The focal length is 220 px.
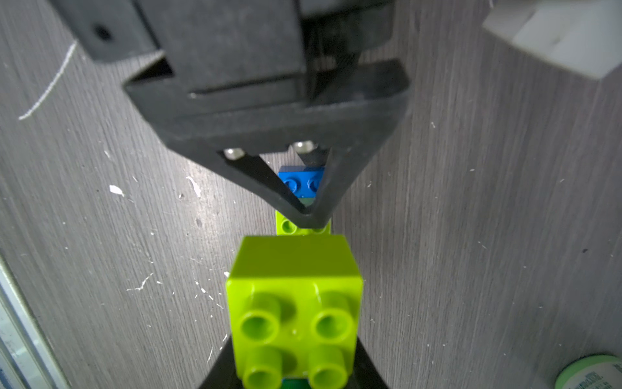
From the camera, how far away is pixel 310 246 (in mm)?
69

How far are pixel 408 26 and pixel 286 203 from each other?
121mm

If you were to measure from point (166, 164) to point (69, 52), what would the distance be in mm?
84

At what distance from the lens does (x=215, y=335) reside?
7.99 inches

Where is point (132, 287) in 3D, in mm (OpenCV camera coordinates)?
(-148, 75, 191)

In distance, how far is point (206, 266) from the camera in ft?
0.593

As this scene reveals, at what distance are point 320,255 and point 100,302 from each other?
24.0 centimetres

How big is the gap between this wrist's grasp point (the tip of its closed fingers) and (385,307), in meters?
0.121

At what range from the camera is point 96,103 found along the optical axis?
5.77 inches

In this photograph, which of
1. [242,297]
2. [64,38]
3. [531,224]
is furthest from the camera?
[531,224]

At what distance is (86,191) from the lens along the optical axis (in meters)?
0.165

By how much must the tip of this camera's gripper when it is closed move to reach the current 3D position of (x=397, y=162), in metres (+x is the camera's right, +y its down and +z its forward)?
(0.066, -0.072, 0.055)

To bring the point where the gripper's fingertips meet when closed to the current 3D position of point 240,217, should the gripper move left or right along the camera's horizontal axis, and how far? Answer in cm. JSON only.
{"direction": "left", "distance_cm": 4.7}

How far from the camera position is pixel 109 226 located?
173 millimetres

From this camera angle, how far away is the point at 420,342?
195mm

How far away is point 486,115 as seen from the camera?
0.139 m

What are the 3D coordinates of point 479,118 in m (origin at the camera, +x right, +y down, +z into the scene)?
(0.115, -0.046, 0.140)

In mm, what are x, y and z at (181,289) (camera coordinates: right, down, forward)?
(-103, 76, 189)

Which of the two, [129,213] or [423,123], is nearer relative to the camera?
[423,123]

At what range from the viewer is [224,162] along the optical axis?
76 millimetres

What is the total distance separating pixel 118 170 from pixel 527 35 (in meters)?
0.223

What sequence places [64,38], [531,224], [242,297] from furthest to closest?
[531,224] > [64,38] > [242,297]

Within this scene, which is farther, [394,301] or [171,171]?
[394,301]

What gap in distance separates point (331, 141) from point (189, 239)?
156mm

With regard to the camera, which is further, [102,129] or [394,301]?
[394,301]

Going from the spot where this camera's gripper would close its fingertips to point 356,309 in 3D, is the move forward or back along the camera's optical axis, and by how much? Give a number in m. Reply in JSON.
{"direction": "back", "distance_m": 0.035}
